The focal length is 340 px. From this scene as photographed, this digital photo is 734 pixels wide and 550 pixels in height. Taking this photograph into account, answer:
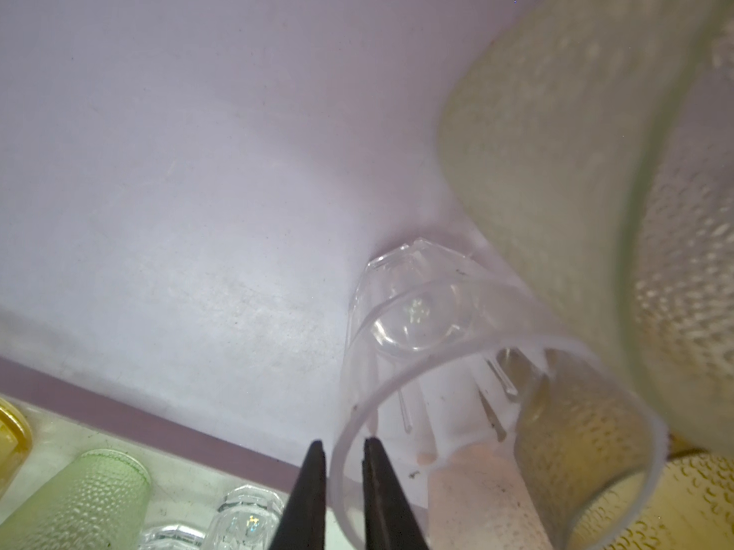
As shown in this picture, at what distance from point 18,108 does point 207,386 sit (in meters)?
0.141

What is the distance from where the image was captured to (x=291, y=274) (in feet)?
0.520

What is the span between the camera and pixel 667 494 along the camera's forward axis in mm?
141

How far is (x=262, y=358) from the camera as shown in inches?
6.94

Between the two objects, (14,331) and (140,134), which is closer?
(140,134)

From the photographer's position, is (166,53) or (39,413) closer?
(166,53)

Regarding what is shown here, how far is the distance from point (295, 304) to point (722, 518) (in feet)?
0.577

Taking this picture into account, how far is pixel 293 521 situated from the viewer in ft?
0.213

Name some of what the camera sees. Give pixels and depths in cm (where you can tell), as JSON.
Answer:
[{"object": "tray", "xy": [138, 149], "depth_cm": 13.1}, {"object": "clear glass", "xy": [399, 331]}]

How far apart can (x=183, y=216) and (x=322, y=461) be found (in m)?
0.114

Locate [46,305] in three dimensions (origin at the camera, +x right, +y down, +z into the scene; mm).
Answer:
(-158, 14, 154)

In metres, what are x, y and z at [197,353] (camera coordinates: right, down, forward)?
(-0.090, 0.039, 0.172)

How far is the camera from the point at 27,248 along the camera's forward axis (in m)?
0.142

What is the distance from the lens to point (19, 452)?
0.180 m

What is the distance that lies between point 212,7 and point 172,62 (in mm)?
24

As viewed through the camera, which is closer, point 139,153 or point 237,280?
point 139,153

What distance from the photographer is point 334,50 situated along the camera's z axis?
0.125 meters

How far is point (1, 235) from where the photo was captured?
13.9cm
